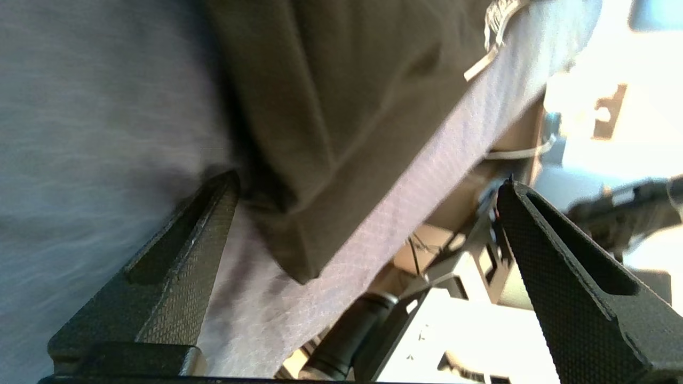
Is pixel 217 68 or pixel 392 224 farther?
pixel 392 224

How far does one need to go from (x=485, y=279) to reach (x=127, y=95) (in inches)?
22.53

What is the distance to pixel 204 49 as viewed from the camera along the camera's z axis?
10.1cm

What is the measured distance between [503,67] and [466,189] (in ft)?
3.235

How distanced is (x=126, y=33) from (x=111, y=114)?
2.0 cm

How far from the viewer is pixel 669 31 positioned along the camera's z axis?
3.450 feet

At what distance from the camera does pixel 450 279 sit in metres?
0.489

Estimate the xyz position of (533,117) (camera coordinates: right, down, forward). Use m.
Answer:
(0.620, -0.264, 1.106)

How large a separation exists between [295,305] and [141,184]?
4.09 inches

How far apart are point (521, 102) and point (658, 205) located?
0.239 metres

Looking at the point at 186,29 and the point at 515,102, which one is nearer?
the point at 186,29

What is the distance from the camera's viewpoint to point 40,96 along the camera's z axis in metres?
0.074

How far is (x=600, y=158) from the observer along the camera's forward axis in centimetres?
131.8

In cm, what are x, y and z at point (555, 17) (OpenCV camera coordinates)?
(30.6, -25.8, 48.6)

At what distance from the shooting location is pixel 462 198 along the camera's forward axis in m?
1.287

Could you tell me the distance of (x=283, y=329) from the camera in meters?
0.173

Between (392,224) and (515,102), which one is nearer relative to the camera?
(392,224)

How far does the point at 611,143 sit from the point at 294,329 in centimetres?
153.1

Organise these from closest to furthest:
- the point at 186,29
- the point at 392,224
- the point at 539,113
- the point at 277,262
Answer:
the point at 186,29, the point at 277,262, the point at 392,224, the point at 539,113

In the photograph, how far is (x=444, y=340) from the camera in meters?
0.421

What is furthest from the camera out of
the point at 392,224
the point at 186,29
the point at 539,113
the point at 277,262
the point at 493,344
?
the point at 539,113

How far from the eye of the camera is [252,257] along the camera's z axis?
0.470 ft

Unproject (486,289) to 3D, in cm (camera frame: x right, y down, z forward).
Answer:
(23.5, 14.6, 55.6)
